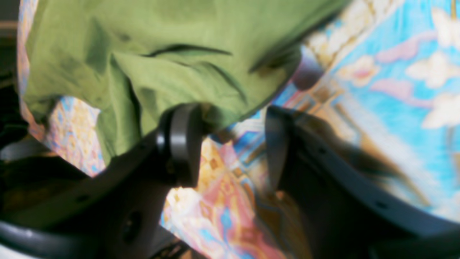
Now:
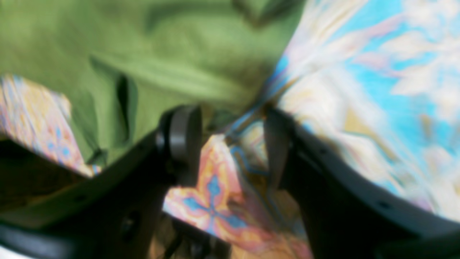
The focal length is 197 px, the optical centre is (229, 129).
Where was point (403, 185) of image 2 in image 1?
hidden
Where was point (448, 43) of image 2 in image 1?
out of view
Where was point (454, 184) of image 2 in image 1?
out of view
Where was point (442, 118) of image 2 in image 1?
out of view
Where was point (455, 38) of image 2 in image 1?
out of view
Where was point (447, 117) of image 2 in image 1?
out of view
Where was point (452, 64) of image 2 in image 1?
out of view
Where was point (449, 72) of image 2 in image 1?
out of view
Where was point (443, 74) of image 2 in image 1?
out of view
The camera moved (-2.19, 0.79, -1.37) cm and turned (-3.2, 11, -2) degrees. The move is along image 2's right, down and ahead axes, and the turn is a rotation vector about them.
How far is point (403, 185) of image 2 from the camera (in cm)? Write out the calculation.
Match in image 1: hidden, so can't triangulate
Estimated depth ≈ 10.4 cm
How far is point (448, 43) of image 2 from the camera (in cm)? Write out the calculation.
Match in image 1: out of view, so can't triangulate
Estimated depth ≈ 8.7 cm
